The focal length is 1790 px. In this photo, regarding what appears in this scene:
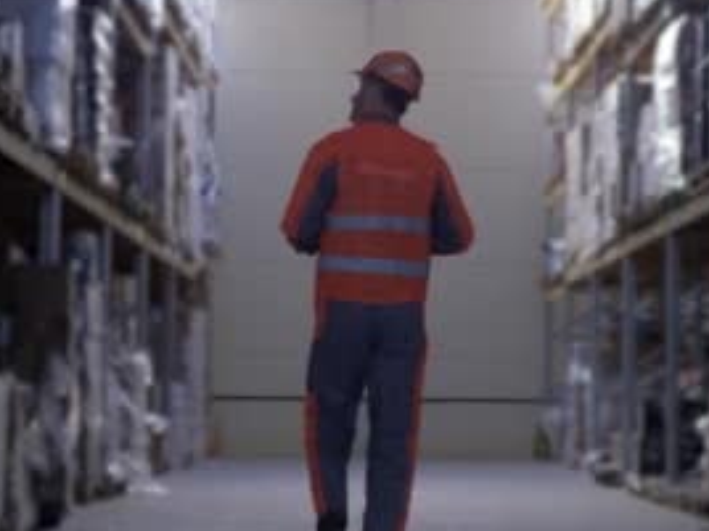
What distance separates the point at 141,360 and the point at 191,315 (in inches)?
214

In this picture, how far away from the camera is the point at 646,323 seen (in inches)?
647

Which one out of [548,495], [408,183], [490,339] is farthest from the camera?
[490,339]

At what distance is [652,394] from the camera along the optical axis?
516 inches

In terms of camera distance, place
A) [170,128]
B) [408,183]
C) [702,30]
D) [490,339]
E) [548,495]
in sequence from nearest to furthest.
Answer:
[408,183]
[702,30]
[548,495]
[170,128]
[490,339]

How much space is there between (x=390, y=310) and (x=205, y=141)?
13.0 meters

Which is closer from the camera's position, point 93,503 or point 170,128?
point 93,503

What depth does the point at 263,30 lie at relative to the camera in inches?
826

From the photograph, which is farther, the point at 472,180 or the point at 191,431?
the point at 472,180

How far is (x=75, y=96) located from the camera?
10.5m

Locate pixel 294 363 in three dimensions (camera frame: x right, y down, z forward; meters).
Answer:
(-0.69, 1.14, 20.85)

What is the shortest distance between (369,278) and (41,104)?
4.36 metres

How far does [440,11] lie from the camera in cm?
2097

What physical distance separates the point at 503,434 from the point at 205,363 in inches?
148

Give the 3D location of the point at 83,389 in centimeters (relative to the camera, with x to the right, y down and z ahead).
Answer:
(-151, 69, 1007)

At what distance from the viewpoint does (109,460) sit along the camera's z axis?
11235 mm

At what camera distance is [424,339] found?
18.3 feet

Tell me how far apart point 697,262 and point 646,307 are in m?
1.18

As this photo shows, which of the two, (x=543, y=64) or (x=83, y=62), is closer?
(x=83, y=62)

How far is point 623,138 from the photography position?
13209 mm

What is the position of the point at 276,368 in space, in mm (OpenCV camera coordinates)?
(-897, 1190, 20717)

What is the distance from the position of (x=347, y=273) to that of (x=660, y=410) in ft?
24.5

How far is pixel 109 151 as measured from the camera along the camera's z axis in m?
11.6
